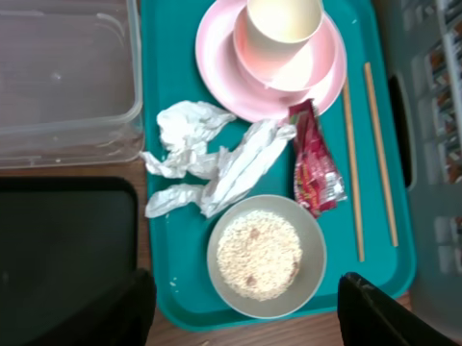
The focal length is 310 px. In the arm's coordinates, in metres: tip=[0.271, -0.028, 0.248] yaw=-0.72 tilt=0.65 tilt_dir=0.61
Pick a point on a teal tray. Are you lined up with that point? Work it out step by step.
Teal tray: at (191, 303)
Going straight down, the gripper lands at: (205, 244)
Gap right in the image ≈ -0.013 m
Gap up in the image ≈ -0.061 m
Image right, in the arm's axes = (cos(yaw), sin(yaw)) = (cos(-0.72), sin(-0.72)) = (0.752, -0.659)
Image up, in the arm's axes = (-sin(yaw), cos(yaw)) = (0.659, 0.752)
Move = gap right · image right + gap up · image up = -0.013 · (0.752, -0.659) + (-0.061) · (0.659, 0.752) = (-0.050, -0.037) m
New position = tip + move = (0.271, -0.028) + (-0.050, -0.037) = (0.221, -0.065) m
Length of the move = √((-0.050)² + (-0.037)²) = 0.062 m
Lined up (within 0.02 m)? 0.062 ≥ 0.02, so no
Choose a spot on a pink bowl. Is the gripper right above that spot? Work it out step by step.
Pink bowl: at (287, 82)
Going straight down, the gripper lands at: (205, 244)
Gap right in the image ≈ 0.087 m
Gap up in the image ≈ 0.185 m
Image right, in the arm's axes = (cos(yaw), sin(yaw)) = (cos(-0.72), sin(-0.72)) = (0.752, -0.659)
Image up, in the arm's axes = (-sin(yaw), cos(yaw)) = (0.659, 0.752)
Move = gap right · image right + gap up · image up = 0.087 · (0.752, -0.659) + 0.185 · (0.659, 0.752) = (0.187, 0.082) m
New position = tip + move = (0.271, -0.028) + (0.187, 0.082) = (0.458, 0.054) m
Length of the move = √(0.187² + 0.082²) = 0.204 m
Lined up (within 0.02 m)? 0.204 ≥ 0.02, so no
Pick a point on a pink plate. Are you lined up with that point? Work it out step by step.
Pink plate: at (254, 107)
Going straight down, the gripper lands at: (205, 244)
Gap right in the image ≈ 0.051 m
Gap up in the image ≈ 0.156 m
Image right, in the arm's axes = (cos(yaw), sin(yaw)) = (cos(-0.72), sin(-0.72)) = (0.752, -0.659)
Image up, in the arm's axes = (-sin(yaw), cos(yaw)) = (0.659, 0.752)
Move = gap right · image right + gap up · image up = 0.051 · (0.752, -0.659) + 0.156 · (0.659, 0.752) = (0.141, 0.084) m
New position = tip + move = (0.271, -0.028) + (0.141, 0.084) = (0.412, 0.056) m
Length of the move = √(0.141² + 0.084²) = 0.164 m
Lined up (within 0.02 m)? 0.164 ≥ 0.02, so no
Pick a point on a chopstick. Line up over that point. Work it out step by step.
Chopstick: at (368, 65)
Going straight down, the gripper lands at: (205, 244)
Gap right in the image ≈ 0.207 m
Gap up in the image ≈ 0.234 m
Image right, in the arm's axes = (cos(yaw), sin(yaw)) = (cos(-0.72), sin(-0.72)) = (0.752, -0.659)
Image up, in the arm's axes = (-sin(yaw), cos(yaw)) = (0.659, 0.752)
Move = gap right · image right + gap up · image up = 0.207 · (0.752, -0.659) + 0.234 · (0.659, 0.752) = (0.310, 0.040) m
New position = tip + move = (0.271, -0.028) + (0.310, 0.040) = (0.581, 0.012) m
Length of the move = √(0.310² + 0.040²) = 0.313 m
Already lined up (within 0.02 m)? 0.313 ≥ 0.02, so no
